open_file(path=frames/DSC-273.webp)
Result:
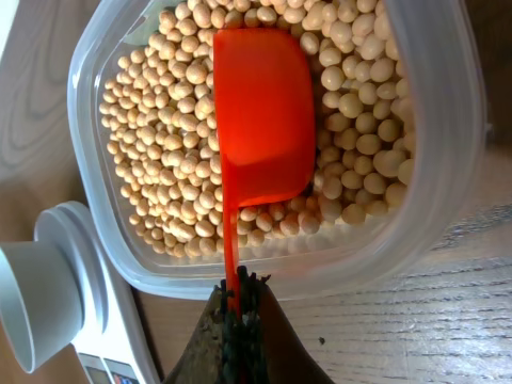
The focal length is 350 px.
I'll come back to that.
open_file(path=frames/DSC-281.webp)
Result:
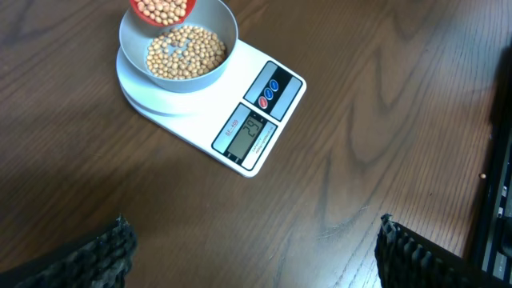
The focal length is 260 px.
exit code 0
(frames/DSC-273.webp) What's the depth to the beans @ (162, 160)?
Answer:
15.4 cm
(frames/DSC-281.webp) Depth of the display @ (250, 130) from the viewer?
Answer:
31.3 cm
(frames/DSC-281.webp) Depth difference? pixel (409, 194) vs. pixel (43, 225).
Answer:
5.8 cm
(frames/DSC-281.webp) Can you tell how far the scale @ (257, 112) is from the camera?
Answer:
32.1 cm
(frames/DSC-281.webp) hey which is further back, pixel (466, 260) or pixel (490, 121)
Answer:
pixel (490, 121)
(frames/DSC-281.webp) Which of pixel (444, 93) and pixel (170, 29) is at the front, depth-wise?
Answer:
pixel (170, 29)
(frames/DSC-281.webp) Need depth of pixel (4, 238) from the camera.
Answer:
26.5 cm
